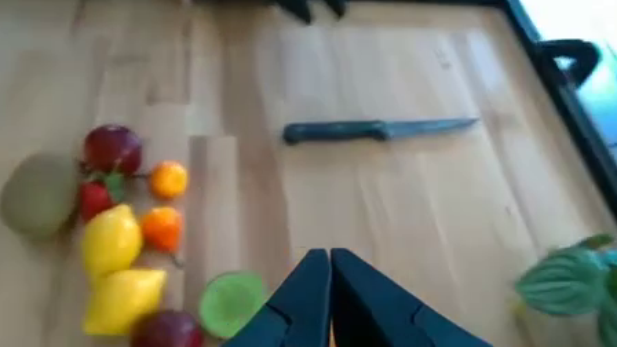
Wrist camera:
Next: the spot at <299, 15> or the spot at <546, 219>, which is closer to the camera? Return JSON.
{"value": "spot at <299, 15>"}
I'm wondering how far the spot at <145, 112> is from the spot at <412, 273>. Give it in centimetres. Return JSON.
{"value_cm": 29.2}
Judge whether the spot at <145, 112> lies more than 75 cm away from the camera. Return JSON.
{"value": false}
How far is the spot at <412, 273> from where the picture was taken, in centimetres? Return JSON.
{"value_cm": 37.8}
I want to know how far the spot at <442, 46> is from the camera. Give it in centimetres. Return JSON.
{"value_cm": 55.5}
How far away from the viewer does the spot at <221, 222> sit, in centimetres? Return JSON.
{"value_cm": 37.8}
